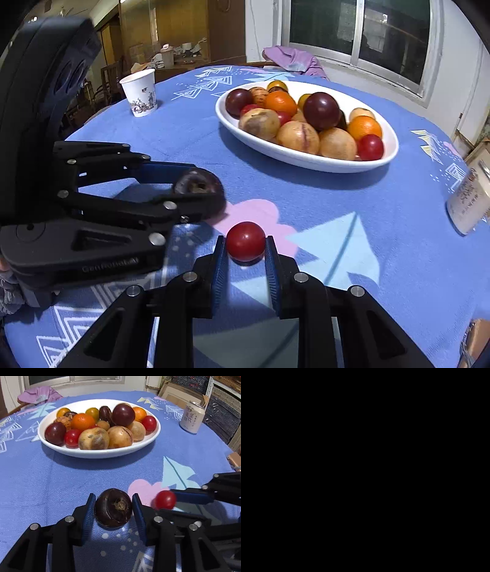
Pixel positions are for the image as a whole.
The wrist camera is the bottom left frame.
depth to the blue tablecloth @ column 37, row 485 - 14 cm
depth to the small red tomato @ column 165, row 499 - 12 cm
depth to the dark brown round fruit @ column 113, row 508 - 11 cm
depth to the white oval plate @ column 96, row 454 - 14 cm
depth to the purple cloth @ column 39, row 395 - 64 cm
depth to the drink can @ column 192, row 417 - 26 cm
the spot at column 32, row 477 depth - 15 cm
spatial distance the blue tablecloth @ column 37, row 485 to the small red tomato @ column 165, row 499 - 17 cm
